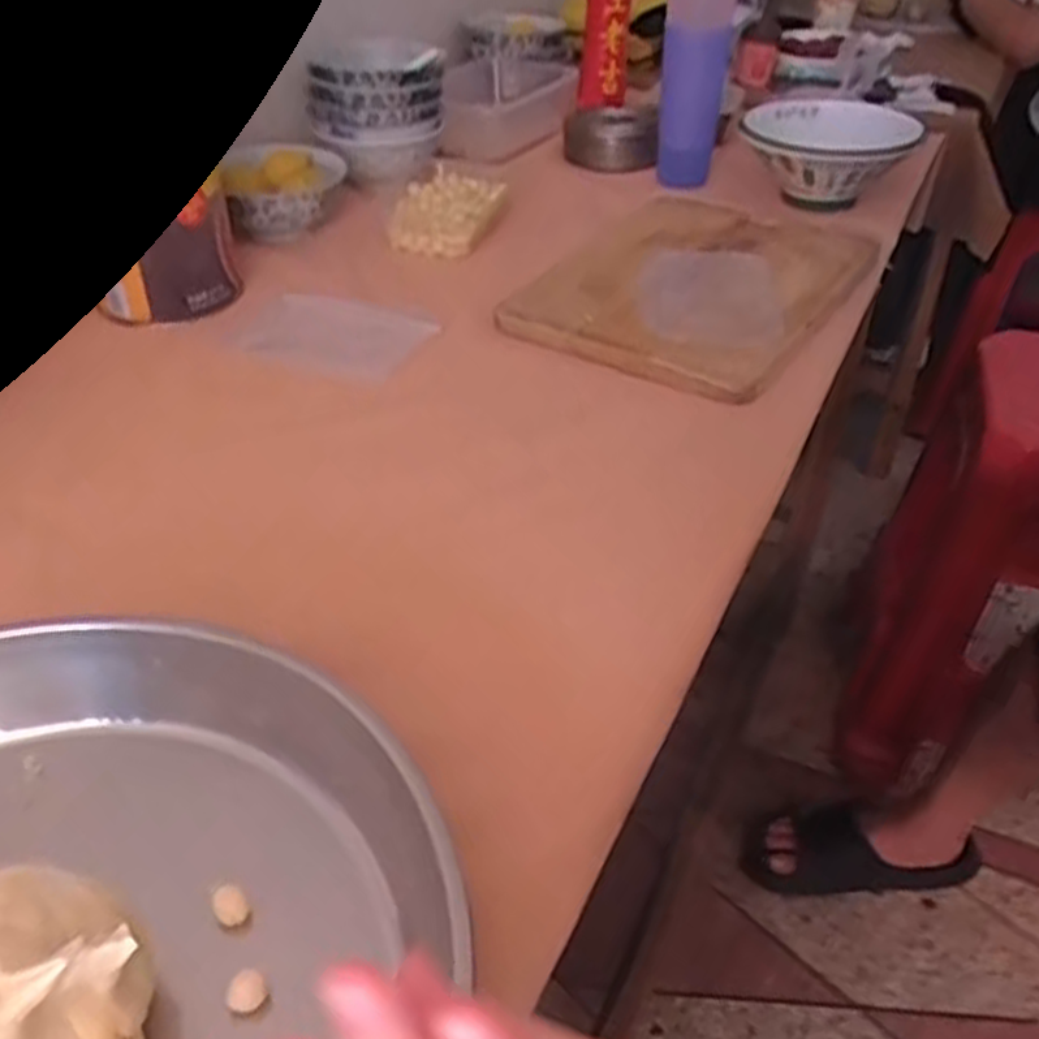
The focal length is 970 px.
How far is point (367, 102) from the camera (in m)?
0.989
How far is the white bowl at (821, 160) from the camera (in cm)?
100.7
